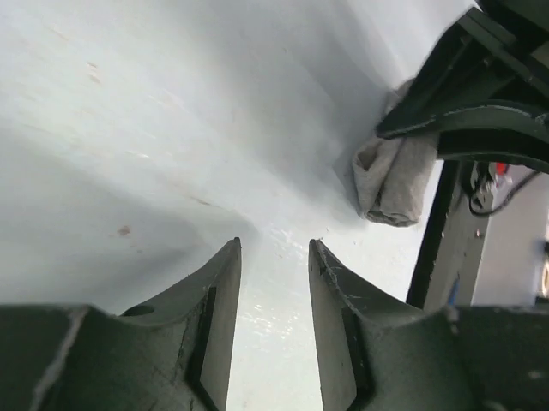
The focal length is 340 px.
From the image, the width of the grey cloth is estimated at 4.6 centimeters.
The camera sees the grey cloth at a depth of 21.1 centimeters.
